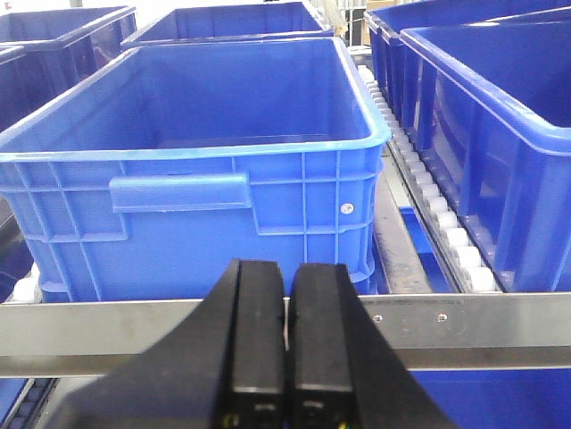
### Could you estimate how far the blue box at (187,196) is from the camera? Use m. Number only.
0.336

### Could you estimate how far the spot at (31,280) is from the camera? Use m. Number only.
0.480

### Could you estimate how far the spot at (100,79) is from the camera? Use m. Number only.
0.551

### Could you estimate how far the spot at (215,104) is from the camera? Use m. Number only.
0.737

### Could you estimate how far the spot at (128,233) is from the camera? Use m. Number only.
0.371

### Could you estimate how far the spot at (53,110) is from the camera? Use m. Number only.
0.450

